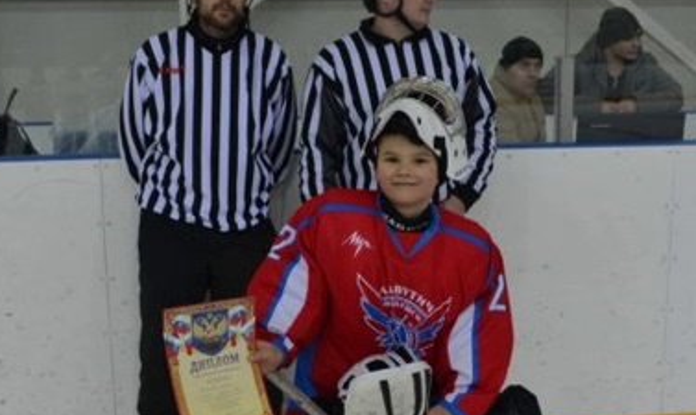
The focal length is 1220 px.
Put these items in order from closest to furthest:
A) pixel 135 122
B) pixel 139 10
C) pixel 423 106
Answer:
pixel 423 106 → pixel 135 122 → pixel 139 10

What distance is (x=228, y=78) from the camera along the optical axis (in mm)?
2475

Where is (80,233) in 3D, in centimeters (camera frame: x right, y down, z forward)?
(-57, 6, 263)

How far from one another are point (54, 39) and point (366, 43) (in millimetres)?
1100

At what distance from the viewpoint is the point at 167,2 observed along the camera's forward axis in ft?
11.2

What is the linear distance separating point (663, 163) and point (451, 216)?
920 mm

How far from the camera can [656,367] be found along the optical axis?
2.83 m

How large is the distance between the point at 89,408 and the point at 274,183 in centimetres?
65

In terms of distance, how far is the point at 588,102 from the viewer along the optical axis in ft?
9.57

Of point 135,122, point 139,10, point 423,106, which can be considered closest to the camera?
point 423,106

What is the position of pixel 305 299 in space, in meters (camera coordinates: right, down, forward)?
(-0.07, 0.15, 2.00)

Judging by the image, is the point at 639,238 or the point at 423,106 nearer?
the point at 423,106

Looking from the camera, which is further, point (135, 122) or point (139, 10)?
point (139, 10)

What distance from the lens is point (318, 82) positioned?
2.42m

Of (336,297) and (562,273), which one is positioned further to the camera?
(562,273)

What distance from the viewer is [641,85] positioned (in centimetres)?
298

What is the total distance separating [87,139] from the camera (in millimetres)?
2872

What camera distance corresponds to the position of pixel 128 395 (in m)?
2.69

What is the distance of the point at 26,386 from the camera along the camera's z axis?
265 cm

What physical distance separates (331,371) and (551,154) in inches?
36.6

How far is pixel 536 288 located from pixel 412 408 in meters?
0.98

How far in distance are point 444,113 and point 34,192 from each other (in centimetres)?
106

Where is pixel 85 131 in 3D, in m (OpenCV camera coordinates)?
(-0.62, -0.18, 2.90)
